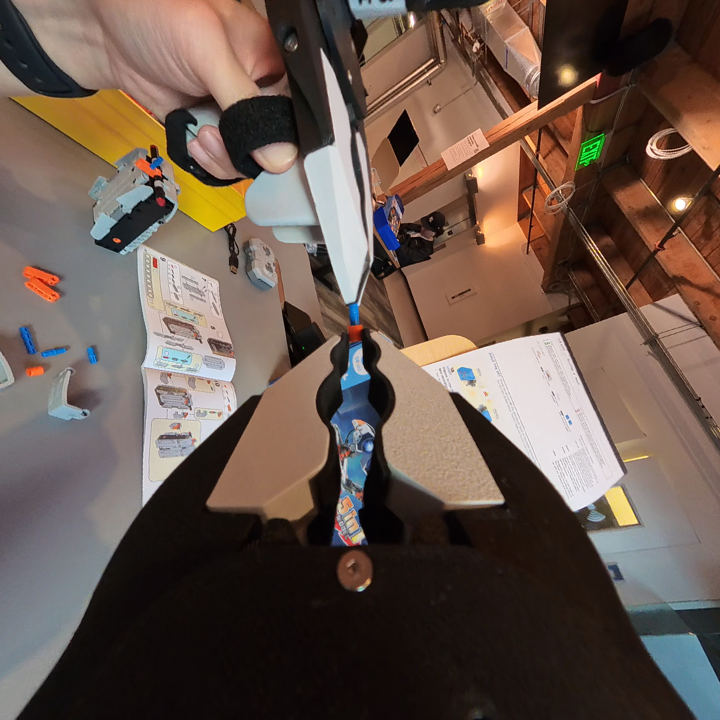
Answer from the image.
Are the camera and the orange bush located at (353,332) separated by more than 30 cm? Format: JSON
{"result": false}

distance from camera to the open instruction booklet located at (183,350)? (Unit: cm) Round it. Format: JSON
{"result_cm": 38}

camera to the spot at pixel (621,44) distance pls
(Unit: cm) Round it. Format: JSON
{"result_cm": 238}

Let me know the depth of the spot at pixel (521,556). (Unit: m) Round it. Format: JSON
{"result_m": 0.06}

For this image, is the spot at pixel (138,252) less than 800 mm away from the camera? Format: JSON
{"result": true}

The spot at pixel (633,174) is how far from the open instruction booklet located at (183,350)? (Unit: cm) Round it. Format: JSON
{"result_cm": 520}

